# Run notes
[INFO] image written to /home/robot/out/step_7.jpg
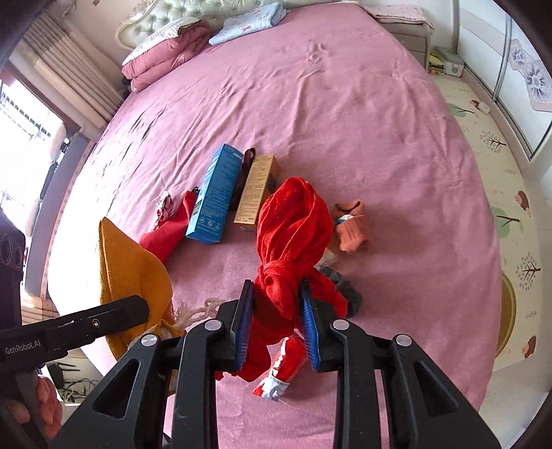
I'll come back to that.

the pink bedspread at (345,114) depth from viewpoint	361 millimeters.
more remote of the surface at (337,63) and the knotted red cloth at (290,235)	The surface at (337,63).
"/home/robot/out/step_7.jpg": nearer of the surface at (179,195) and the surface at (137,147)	The surface at (179,195).
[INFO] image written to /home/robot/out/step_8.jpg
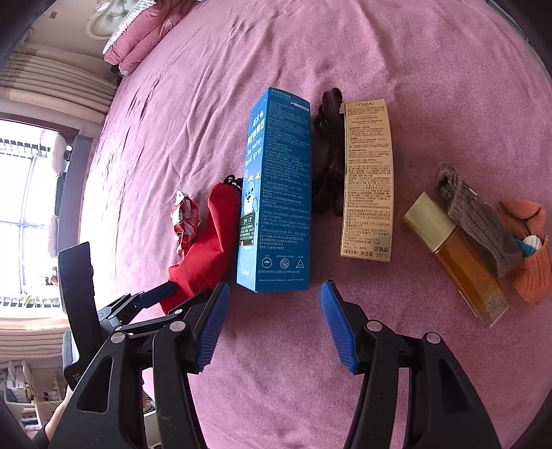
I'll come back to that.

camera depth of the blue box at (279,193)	155 millimeters.
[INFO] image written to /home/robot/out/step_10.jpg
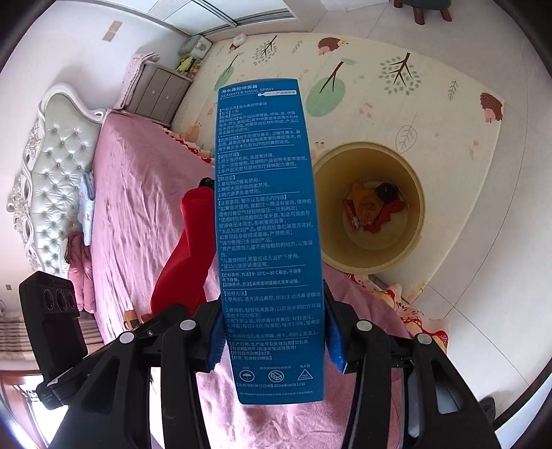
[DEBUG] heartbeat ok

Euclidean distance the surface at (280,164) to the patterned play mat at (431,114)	771 millimeters.
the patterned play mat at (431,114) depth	496 millimeters.
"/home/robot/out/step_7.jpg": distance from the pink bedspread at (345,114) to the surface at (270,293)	396 millimeters.
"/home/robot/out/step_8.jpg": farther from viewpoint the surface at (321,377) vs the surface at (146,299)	The surface at (146,299).
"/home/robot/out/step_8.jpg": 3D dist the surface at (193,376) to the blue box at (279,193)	320 millimeters.
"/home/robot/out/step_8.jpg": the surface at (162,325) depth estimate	142 millimeters.
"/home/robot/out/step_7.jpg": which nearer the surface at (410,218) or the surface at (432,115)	The surface at (410,218).
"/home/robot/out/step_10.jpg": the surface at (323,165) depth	469 millimeters.
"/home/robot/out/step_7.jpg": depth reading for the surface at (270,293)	105 millimeters.
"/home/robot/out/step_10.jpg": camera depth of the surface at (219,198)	92 millimeters.
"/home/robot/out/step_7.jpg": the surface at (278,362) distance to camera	230 millimeters.
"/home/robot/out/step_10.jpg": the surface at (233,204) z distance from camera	91 millimeters.
